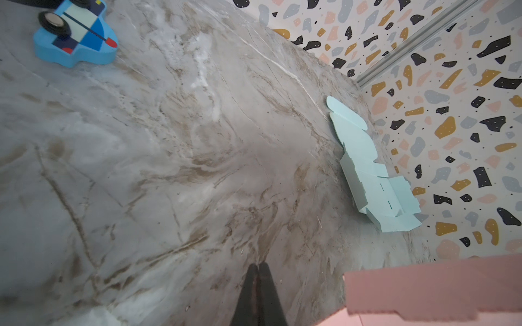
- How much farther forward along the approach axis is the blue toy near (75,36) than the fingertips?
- 11.9 cm
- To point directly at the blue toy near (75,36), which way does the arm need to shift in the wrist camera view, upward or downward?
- Up
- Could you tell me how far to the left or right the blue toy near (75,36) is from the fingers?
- 14.5 cm to the left
